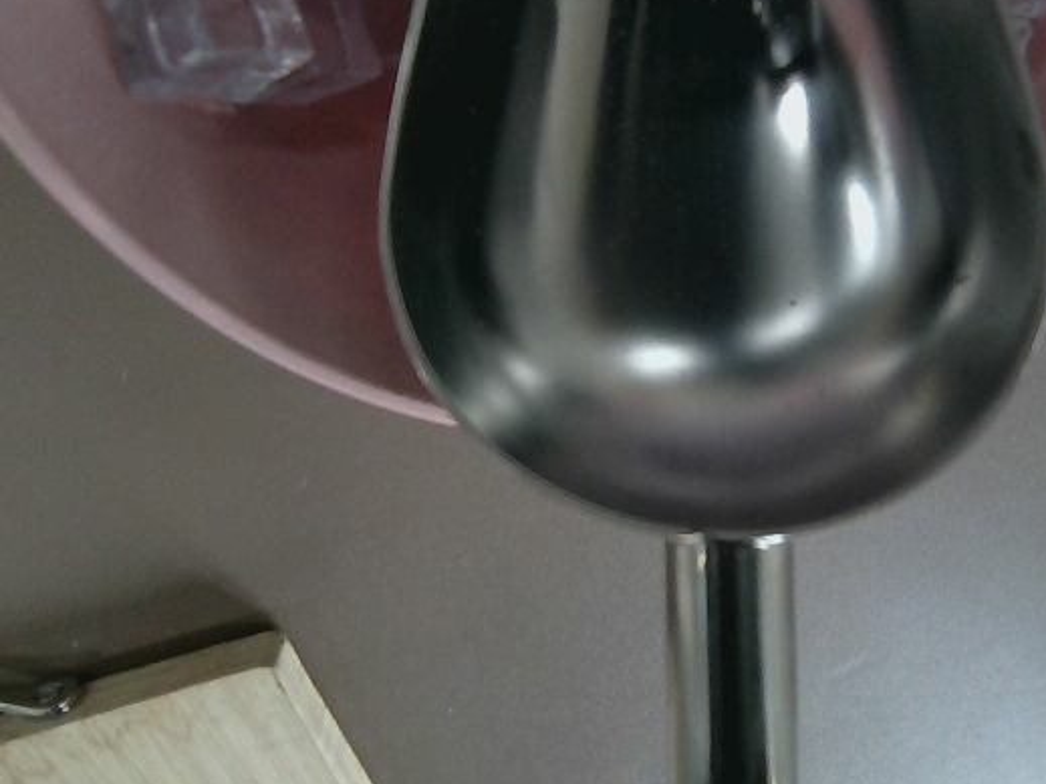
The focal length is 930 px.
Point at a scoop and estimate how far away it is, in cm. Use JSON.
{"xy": [718, 238], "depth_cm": 14.0}
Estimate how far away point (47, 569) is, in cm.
26.5
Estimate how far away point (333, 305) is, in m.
0.157
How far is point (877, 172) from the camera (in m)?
0.141
